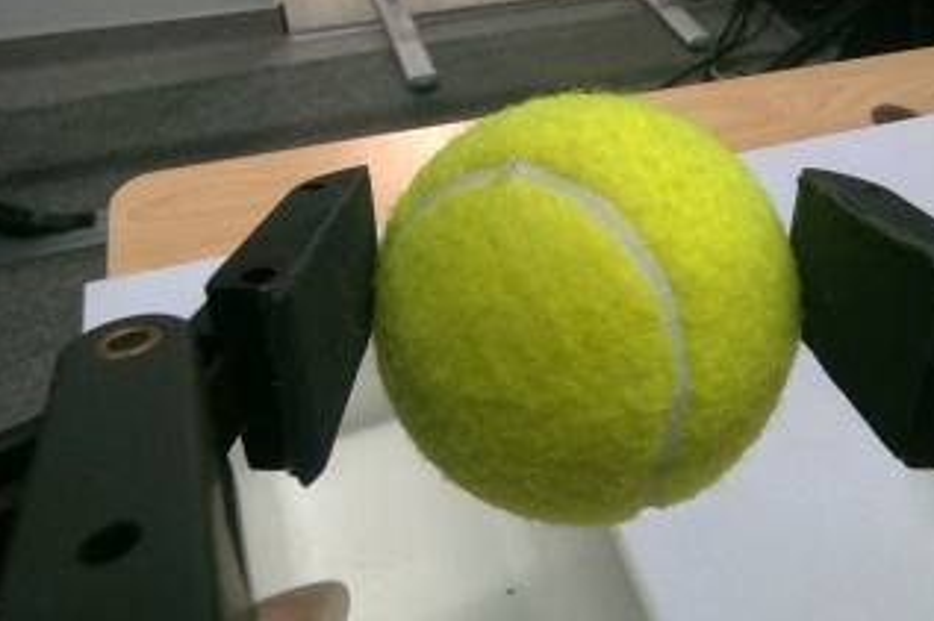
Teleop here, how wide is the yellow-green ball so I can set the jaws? 65 millimeters
